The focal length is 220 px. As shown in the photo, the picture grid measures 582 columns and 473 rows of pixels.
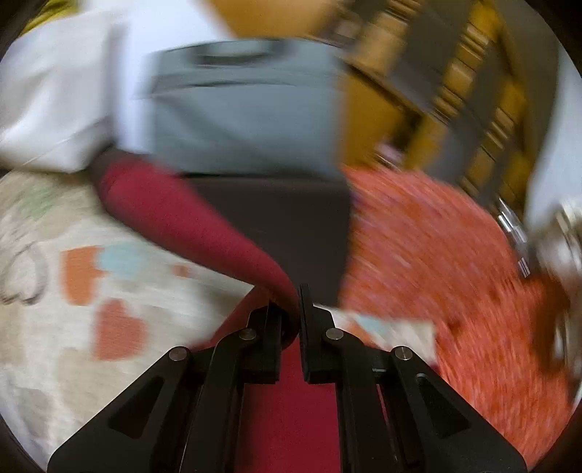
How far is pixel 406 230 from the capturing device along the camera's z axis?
394 mm

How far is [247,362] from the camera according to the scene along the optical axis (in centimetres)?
6.6

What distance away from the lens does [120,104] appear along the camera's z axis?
1.105 feet

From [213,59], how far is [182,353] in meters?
0.412

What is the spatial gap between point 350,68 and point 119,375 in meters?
0.670

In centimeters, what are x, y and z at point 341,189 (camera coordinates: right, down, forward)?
(8.7, -8.1, 35.8)

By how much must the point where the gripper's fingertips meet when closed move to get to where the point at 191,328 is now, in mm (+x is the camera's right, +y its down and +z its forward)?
(-146, 101, 165)

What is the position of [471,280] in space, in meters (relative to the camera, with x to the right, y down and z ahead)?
(0.534, 0.122, 0.486)

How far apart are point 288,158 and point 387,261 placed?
0.947 ft

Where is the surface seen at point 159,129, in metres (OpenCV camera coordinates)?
(-0.223, -0.189, 0.310)

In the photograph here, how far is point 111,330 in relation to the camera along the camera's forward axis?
219mm

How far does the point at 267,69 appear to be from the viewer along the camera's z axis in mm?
297

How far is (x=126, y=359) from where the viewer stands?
0.683ft

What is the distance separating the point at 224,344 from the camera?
6.9 centimetres

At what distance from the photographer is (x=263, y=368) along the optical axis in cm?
6.4

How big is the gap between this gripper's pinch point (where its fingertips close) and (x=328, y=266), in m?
0.326

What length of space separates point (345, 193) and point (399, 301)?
35.6cm

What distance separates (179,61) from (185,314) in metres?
0.430

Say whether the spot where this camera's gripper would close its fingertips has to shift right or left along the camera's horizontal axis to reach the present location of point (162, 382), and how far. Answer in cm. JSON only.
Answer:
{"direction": "left", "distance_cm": 3.9}

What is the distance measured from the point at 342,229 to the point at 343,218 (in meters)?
0.024

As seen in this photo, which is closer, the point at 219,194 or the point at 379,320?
the point at 219,194

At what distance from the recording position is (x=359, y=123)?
40.9 cm

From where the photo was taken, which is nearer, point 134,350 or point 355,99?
point 134,350

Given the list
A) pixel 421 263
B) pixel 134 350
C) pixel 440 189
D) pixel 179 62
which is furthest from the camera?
pixel 421 263

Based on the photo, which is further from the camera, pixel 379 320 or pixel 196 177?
pixel 379 320

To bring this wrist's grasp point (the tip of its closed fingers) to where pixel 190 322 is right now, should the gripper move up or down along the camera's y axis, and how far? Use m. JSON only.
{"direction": "down", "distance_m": 0.093}

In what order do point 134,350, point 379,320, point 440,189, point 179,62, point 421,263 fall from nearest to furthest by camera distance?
point 134,350 → point 179,62 → point 440,189 → point 421,263 → point 379,320
